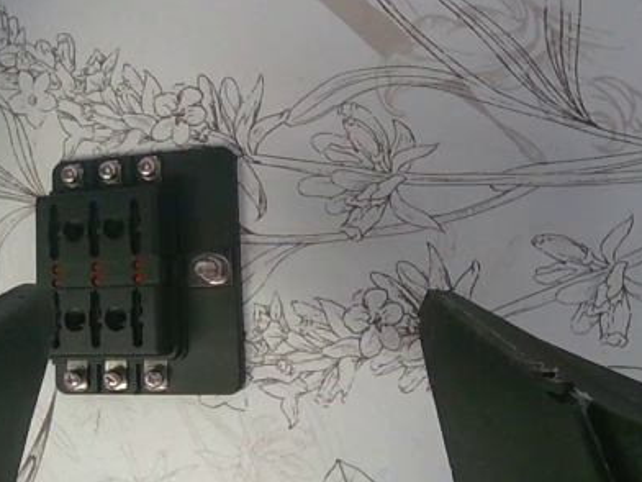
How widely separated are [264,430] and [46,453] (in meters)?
0.084

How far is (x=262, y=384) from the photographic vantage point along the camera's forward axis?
0.222 meters

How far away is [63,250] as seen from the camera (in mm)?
212

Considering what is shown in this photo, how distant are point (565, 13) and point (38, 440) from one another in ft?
0.778

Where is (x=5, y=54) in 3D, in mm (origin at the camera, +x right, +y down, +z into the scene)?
(-126, -75, 243)

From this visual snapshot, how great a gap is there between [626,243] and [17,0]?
0.784 feet

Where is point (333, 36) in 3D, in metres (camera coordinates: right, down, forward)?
(0.004, -0.071, 0.225)

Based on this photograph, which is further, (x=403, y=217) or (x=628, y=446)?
(x=403, y=217)

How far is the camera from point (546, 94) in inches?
8.46

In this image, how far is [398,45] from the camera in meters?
0.222

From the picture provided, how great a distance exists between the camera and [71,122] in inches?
9.34

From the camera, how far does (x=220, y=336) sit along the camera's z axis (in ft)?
0.722

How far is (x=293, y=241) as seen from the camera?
223 mm

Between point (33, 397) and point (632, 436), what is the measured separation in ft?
0.361

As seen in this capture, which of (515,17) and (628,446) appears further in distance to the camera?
(515,17)

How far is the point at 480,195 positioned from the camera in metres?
0.216

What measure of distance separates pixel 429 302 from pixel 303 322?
7.6 cm

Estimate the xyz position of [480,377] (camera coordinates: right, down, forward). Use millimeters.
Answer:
(28, 25, 121)

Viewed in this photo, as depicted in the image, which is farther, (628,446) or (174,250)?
(174,250)

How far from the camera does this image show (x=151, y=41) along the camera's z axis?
234 millimetres

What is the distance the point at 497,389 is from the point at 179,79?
167mm
